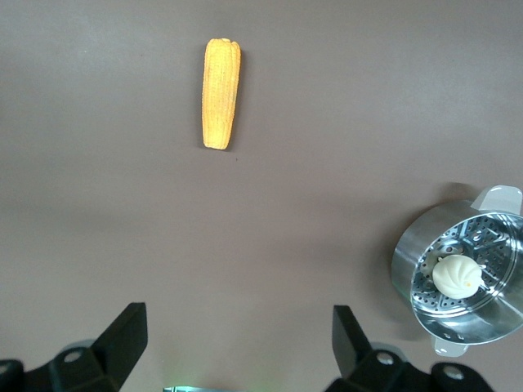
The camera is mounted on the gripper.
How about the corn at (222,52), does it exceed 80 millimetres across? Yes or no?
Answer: no
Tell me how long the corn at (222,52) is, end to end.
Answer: 154 millimetres
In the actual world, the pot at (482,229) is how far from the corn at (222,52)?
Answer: 534 millimetres
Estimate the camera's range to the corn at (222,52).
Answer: 435 millimetres
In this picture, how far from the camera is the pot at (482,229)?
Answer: 563 millimetres
